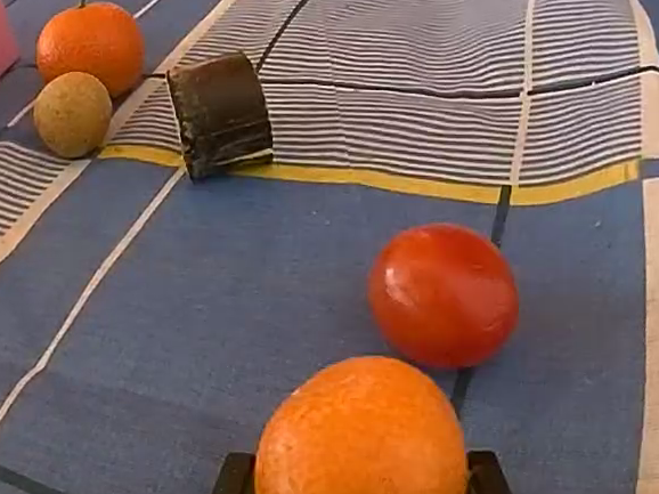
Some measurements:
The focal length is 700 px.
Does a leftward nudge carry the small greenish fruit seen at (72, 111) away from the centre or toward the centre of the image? away from the centre
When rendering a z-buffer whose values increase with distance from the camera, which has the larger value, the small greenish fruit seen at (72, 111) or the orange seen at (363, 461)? the small greenish fruit
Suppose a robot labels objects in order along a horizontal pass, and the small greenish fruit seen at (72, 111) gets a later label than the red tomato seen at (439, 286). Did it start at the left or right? right
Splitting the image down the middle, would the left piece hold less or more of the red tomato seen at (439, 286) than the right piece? less
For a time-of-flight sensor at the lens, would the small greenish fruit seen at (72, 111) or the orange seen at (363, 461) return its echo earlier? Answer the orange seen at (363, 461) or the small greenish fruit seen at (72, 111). the orange
